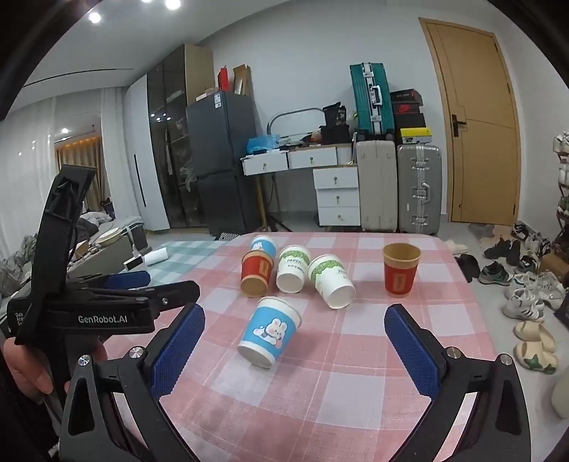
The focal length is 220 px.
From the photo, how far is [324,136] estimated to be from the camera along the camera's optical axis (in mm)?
1581

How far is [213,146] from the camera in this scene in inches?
75.30

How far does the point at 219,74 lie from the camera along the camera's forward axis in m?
1.743

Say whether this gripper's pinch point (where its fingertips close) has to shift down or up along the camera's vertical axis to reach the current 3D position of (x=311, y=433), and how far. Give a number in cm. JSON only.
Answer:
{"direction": "down", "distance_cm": 17.5}

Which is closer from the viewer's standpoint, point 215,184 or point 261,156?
point 261,156

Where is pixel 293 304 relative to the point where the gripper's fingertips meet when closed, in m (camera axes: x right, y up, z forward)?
(-0.002, -0.065, 0.247)

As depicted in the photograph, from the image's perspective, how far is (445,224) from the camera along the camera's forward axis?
1.756m

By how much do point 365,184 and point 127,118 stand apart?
343.8 cm

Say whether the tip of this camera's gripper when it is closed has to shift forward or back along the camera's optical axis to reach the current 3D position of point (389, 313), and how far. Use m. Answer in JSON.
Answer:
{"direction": "back", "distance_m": 0.023}

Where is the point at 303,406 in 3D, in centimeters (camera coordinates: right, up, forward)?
(1.2, -19.4, 21.2)

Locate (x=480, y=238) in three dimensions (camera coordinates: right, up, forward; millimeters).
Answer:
(1659, 67, 1412)

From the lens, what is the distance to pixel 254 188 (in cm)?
213.5

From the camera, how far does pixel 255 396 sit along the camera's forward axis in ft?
0.772

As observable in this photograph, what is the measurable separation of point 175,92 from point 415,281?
113.96 inches

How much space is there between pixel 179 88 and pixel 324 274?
8.979 ft

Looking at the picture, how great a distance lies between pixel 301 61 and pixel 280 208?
5.525 ft

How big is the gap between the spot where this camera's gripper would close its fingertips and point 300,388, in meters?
0.181

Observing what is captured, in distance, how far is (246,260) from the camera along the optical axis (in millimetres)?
425

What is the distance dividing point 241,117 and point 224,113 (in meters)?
0.189

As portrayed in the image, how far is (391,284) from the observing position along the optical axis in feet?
1.085

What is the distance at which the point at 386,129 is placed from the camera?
1.353 metres

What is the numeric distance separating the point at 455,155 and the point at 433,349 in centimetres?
233.3

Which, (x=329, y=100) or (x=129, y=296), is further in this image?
(x=329, y=100)

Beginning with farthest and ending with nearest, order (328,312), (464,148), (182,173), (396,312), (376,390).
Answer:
(182,173)
(464,148)
(328,312)
(376,390)
(396,312)

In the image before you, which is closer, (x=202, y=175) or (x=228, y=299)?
(x=228, y=299)

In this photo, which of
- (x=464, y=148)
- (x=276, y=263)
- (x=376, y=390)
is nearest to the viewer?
(x=376, y=390)

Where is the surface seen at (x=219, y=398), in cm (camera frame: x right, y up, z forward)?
(-10.2, -21.1, 23.6)
